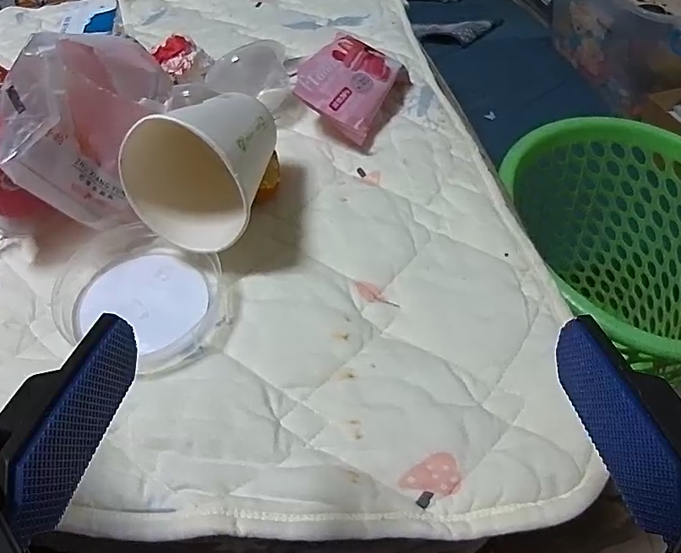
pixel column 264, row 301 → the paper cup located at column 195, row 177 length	7.5 cm
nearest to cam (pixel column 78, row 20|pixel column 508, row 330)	Pixel column 508, row 330
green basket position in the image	column 651, row 243
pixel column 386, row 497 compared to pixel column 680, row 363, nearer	Pixel column 386, row 497
